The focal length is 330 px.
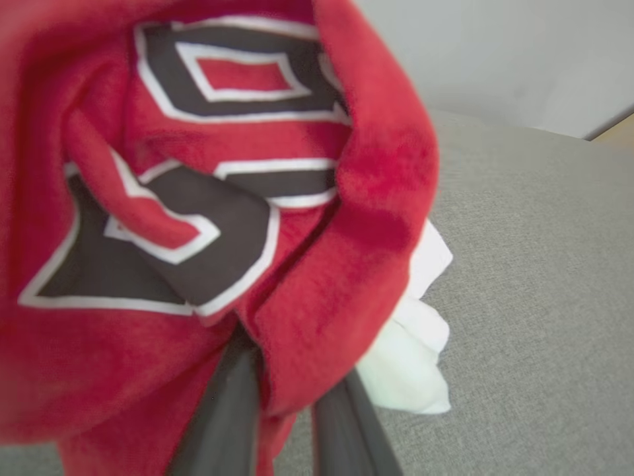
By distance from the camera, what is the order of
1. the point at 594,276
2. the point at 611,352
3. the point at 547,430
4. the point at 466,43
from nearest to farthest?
the point at 547,430, the point at 611,352, the point at 594,276, the point at 466,43

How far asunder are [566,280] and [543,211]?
6.2 centimetres

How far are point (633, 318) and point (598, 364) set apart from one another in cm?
5.9

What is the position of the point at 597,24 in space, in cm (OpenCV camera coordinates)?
(40.2, -30.6, 49.1)

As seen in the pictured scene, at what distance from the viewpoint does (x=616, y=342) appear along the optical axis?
21.8cm

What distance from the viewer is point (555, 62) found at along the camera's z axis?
1.746 ft

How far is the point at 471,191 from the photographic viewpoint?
9.75 inches

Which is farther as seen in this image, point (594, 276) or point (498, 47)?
point (498, 47)

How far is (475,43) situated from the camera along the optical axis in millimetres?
478

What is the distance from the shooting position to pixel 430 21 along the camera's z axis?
1.438 ft

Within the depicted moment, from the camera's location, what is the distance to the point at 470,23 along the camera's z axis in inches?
17.81

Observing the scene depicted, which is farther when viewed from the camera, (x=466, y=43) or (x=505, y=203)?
(x=466, y=43)

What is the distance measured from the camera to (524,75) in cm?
54.4

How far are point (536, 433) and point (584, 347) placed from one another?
0.073m

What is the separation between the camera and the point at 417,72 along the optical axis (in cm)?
49.5

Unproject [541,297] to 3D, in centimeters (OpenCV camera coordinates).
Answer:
(14.5, 3.8, 21.6)

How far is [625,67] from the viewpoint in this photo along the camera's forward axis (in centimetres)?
56.4

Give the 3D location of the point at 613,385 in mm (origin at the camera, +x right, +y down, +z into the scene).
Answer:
(184, 92, 200)

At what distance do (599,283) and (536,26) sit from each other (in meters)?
0.410

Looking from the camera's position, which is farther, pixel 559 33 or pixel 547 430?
pixel 559 33

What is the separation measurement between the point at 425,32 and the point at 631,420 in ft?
1.510

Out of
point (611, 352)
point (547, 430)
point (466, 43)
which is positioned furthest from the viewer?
point (466, 43)
